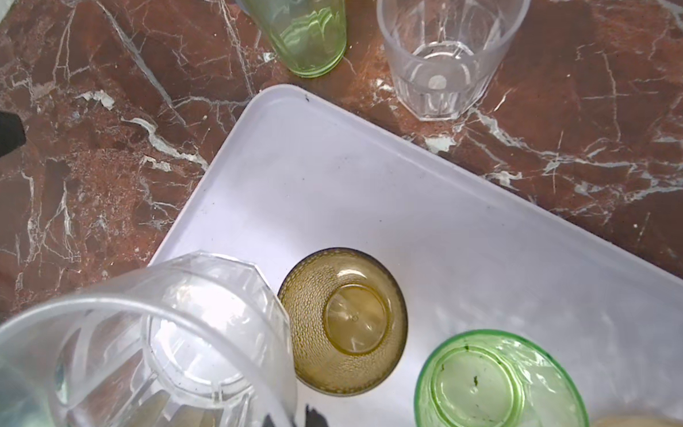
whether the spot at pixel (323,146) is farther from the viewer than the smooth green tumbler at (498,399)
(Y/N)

Y

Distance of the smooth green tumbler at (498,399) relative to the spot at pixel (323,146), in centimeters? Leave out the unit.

20.7

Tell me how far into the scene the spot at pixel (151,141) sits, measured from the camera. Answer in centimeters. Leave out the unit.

35.7

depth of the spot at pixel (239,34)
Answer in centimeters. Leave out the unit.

36.8

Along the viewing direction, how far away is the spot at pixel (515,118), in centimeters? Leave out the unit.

30.8

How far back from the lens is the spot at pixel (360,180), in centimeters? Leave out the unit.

31.3

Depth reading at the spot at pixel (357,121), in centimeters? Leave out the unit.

31.3

